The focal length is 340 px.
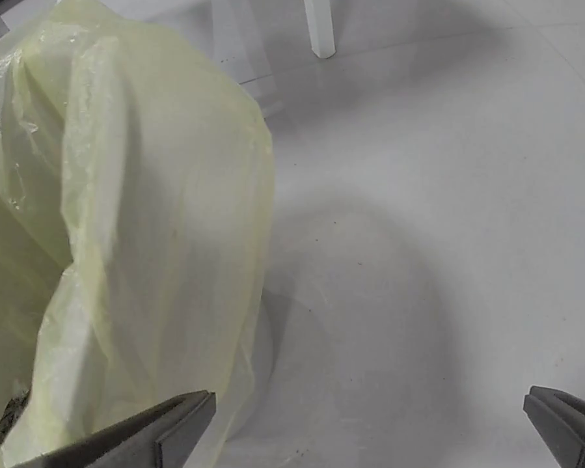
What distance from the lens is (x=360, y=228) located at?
323 mm

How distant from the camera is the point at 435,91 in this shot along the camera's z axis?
37.7cm

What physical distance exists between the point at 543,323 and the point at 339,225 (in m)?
0.216

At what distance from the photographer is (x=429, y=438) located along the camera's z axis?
0.765ft

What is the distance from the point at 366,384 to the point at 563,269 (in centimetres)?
21.9

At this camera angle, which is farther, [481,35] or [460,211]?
[481,35]

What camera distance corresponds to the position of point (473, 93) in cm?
36.5

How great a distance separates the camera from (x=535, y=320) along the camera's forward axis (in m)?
0.248

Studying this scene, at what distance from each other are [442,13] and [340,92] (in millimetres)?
250

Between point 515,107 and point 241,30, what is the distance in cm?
43.3

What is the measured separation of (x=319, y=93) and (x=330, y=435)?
37.7 cm

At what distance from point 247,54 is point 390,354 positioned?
450 millimetres

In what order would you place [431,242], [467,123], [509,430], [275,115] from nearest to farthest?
[509,430]
[431,242]
[467,123]
[275,115]

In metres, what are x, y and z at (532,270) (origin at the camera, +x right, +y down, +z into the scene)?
(0.224, 0.036, 0.266)

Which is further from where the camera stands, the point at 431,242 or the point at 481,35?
the point at 481,35

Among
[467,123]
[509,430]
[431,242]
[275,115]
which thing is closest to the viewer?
[509,430]

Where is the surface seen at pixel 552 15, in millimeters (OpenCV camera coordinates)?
(436, -391, 411)

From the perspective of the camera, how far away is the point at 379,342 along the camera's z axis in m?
0.276

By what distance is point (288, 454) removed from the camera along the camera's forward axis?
25.5cm

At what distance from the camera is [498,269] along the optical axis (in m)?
0.275

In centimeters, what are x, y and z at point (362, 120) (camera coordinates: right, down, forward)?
(7.9, -13.4, 37.8)

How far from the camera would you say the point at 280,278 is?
320 millimetres

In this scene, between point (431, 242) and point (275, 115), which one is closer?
point (431, 242)
